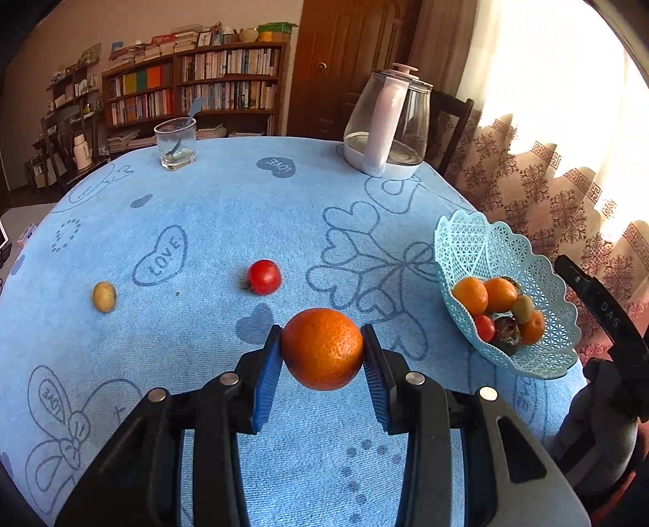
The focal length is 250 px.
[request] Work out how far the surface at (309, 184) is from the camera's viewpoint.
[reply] 0.342 meters.
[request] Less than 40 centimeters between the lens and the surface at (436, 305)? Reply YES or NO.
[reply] YES.
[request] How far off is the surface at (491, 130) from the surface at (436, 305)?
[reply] 1.056 meters.
